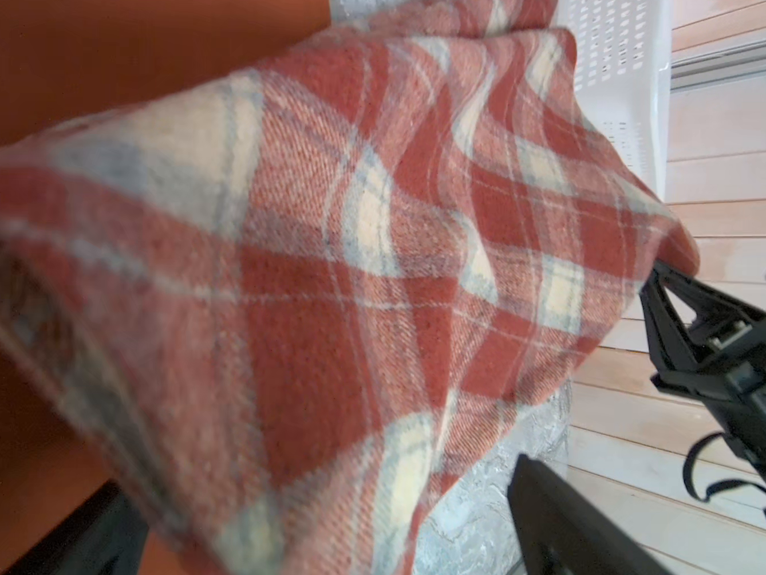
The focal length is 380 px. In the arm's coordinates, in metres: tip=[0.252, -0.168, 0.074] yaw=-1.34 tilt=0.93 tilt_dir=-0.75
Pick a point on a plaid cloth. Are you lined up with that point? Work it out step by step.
Plaid cloth: at (291, 268)
Where the gripper would land if lowered vertically: (330, 477)
Gap right in the image: about 0.001 m
Gap up in the image: about 0.048 m
Image right, in the arm's axes = (cos(yaw), sin(yaw)) = (cos(-1.34), sin(-1.34)) = (0.229, -0.973)
Image up, in the arm's axes = (-sin(yaw), cos(yaw)) = (0.973, 0.229)
Move = gap right * image right + gap up * image up = 0.001 * (0.229, -0.973) + 0.048 * (0.973, 0.229) = (0.047, 0.010) m
Target = tip + move = (0.252, -0.168) + (0.047, 0.010) = (0.299, -0.158) m
Distance to move = sqrt(0.047^2 + 0.010^2) = 0.048 m
Lined up (within 0.02 m)? 0.048 >= 0.02, so no
